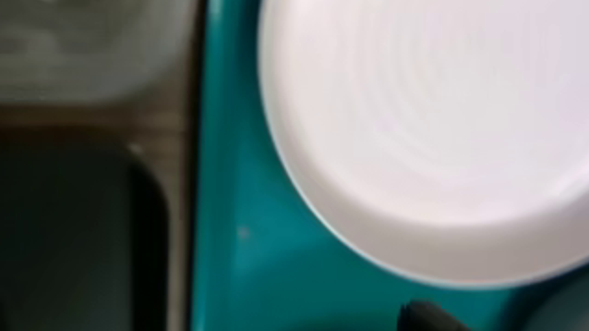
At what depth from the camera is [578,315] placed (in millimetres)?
258

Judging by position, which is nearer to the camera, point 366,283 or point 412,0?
point 412,0

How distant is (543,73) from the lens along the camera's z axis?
0.246 m

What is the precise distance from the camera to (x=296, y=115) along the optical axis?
0.722 feet

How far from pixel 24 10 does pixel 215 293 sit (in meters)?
0.128

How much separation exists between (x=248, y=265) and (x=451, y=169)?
0.088m

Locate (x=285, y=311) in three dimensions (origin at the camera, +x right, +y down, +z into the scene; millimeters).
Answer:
(-5, 59, 251)

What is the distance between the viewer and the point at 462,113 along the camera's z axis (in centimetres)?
24.2

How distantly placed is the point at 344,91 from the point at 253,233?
0.065 metres

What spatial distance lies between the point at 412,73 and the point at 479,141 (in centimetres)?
4.1

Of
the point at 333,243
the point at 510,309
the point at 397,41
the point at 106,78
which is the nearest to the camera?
the point at 106,78

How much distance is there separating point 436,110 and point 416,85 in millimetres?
13

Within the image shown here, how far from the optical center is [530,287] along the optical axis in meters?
0.278

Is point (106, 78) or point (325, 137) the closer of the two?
point (106, 78)

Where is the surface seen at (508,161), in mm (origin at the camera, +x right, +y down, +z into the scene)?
(84, -2, 254)

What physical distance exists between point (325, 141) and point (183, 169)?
0.177ft

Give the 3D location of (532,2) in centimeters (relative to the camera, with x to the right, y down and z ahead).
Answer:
(8.9, -6.2, 23.6)

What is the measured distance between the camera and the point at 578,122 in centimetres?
25.7

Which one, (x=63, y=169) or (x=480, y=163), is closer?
(x=63, y=169)

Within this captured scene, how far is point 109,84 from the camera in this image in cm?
20.5

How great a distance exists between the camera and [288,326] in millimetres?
254

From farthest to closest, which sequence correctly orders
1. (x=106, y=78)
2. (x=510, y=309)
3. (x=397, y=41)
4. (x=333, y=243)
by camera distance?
(x=510, y=309) > (x=333, y=243) > (x=397, y=41) > (x=106, y=78)

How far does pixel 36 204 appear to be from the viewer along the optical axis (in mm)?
210
